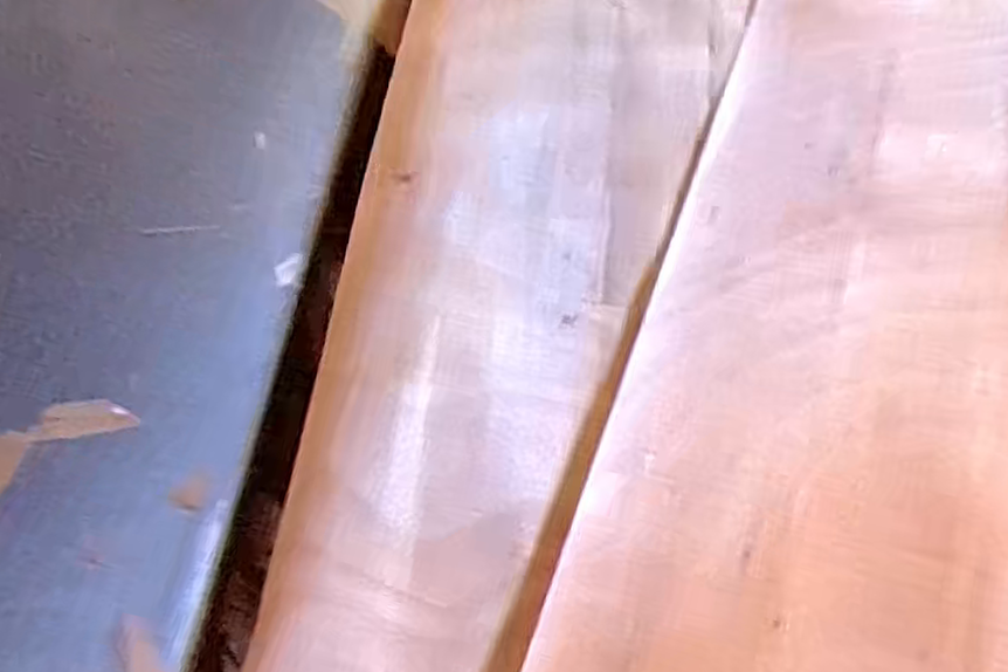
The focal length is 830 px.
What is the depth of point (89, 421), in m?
0.803
